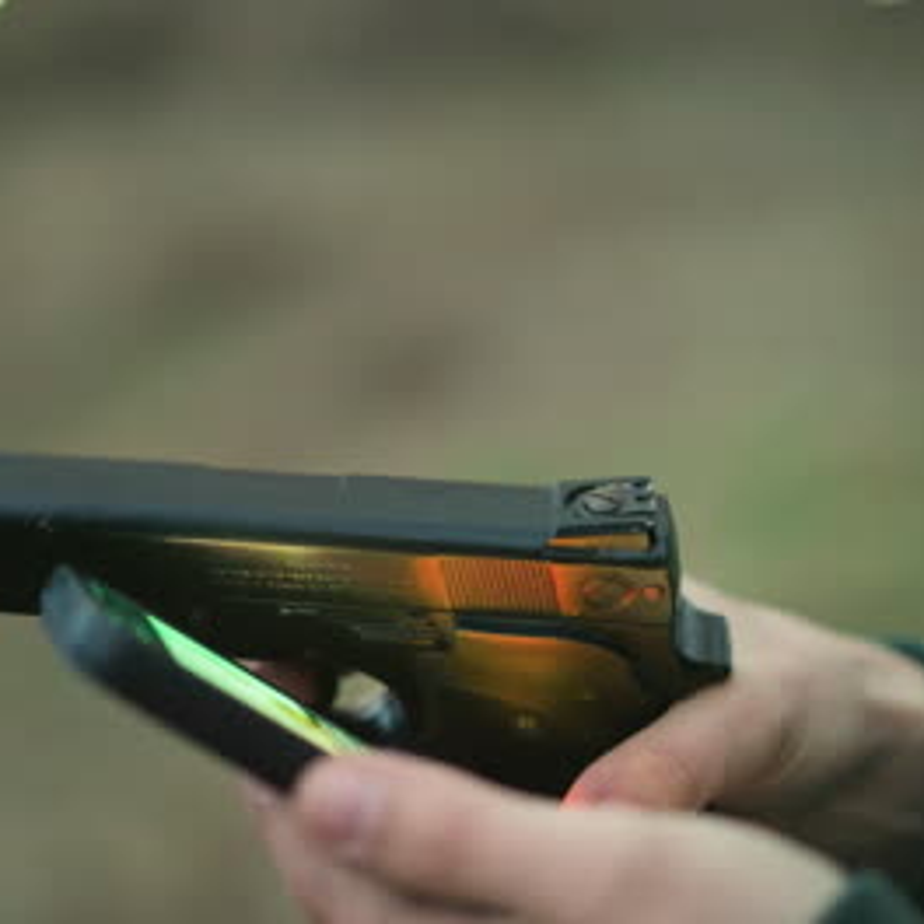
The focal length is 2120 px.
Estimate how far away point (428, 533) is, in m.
0.491
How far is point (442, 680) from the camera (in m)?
0.528
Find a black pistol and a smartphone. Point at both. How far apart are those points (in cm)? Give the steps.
Black pistol: pixel (365, 586), depth ~ 50.2 cm
Smartphone: pixel (183, 680), depth ~ 43.1 cm
Gap across the image ~ 3.6 cm
Depth gap = 50.2 - 43.1 = 7.1 cm
Total distance = sqrt(gap across the image**2 + depth gap**2) = sqrt(3.6**2 + 7.1**2) = 8.0 cm
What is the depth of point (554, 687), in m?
0.523
